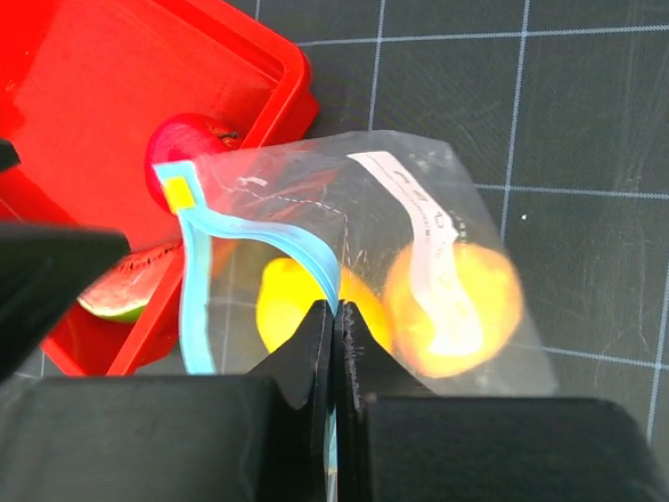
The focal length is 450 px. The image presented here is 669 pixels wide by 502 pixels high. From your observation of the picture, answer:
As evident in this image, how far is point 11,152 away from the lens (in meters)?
0.233

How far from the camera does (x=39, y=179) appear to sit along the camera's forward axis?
0.451 meters

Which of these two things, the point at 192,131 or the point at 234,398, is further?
the point at 192,131

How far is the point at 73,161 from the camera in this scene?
0.437 metres

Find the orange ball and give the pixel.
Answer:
(462, 304)

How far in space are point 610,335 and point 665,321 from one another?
0.033m

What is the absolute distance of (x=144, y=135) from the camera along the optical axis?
40.9 cm

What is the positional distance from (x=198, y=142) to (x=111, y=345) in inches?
7.41

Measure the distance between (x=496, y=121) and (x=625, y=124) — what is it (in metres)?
0.081

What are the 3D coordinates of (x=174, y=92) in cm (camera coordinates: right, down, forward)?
(-14.2, -14.0, 39.8)

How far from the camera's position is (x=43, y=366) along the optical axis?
44.8 centimetres

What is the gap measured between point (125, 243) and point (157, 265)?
0.595 feet

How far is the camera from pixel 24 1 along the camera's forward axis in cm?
45.9

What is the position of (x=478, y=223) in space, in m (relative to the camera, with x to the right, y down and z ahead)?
(0.100, -0.019, 0.311)

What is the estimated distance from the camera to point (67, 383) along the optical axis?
34mm

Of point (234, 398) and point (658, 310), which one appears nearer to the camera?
point (234, 398)

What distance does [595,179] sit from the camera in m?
0.292

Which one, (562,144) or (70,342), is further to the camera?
(70,342)

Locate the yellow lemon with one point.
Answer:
[280,304]
